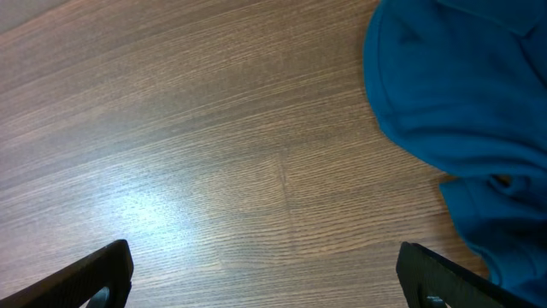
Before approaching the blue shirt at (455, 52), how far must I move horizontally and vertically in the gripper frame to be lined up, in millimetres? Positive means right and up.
[153, 52]
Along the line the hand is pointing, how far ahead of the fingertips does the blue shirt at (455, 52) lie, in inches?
6.8
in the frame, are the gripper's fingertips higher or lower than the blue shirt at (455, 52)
lower
